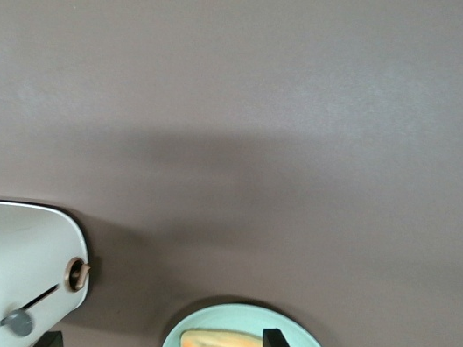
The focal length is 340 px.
Question: How far must you still advance to be level with the toaster button @ (17, 322)?
Answer: About 12 centimeters.

Question: Where's the toaster button @ (17, 322) relative to the claw, left or right?
Answer: Left.

